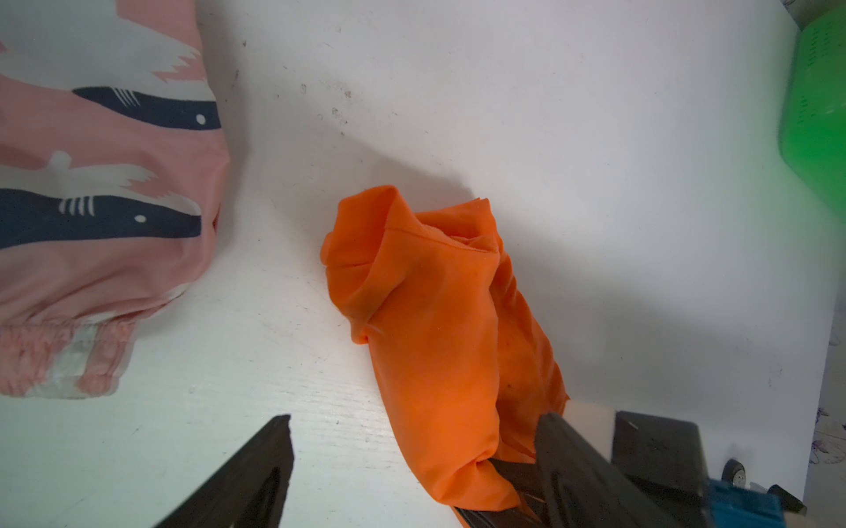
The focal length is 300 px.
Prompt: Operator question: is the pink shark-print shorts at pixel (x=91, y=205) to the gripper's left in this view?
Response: Yes

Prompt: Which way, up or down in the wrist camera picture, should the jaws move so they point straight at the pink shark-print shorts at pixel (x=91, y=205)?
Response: Up

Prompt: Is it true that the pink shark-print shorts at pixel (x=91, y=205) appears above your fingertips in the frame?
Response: Yes

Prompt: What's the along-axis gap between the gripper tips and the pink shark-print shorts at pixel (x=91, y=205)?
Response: Approximately 6.0 centimetres

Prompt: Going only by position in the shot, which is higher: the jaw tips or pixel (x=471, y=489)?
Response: The jaw tips

